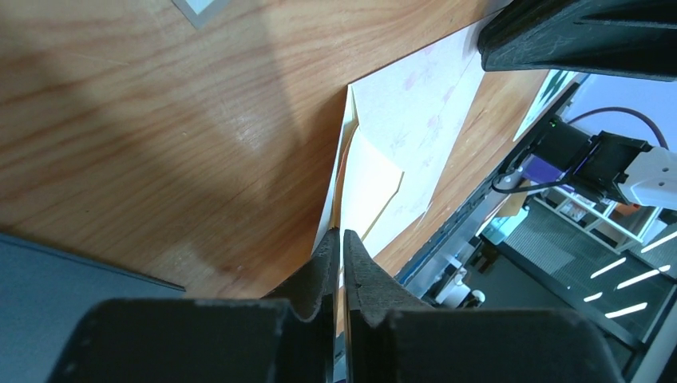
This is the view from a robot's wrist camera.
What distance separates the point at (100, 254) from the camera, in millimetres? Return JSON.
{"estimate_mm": 77}
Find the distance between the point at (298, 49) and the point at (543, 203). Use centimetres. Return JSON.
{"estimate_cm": 491.4}
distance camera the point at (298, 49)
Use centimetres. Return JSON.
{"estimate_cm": 8.3}
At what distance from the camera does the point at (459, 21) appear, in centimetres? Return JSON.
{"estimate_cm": 13.3}
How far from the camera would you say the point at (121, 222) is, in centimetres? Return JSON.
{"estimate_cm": 7.6}
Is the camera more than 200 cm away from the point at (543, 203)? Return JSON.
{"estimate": true}
